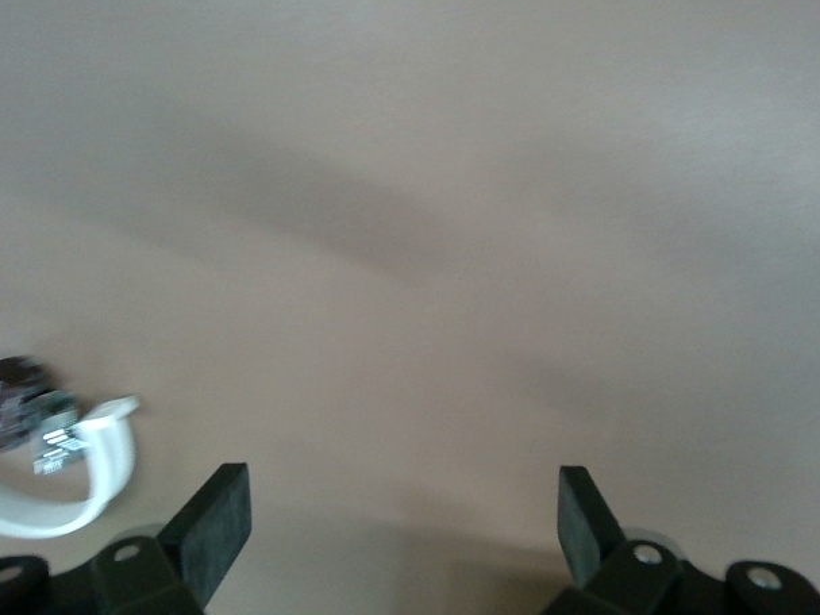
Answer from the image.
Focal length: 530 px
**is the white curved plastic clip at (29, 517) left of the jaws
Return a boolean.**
True

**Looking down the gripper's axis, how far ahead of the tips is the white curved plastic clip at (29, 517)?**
21.7 cm

